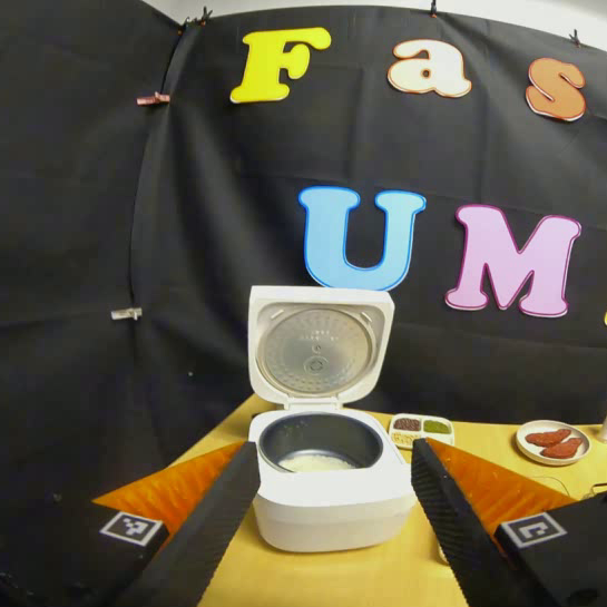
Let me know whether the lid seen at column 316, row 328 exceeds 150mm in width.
yes
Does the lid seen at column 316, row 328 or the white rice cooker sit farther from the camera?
the lid
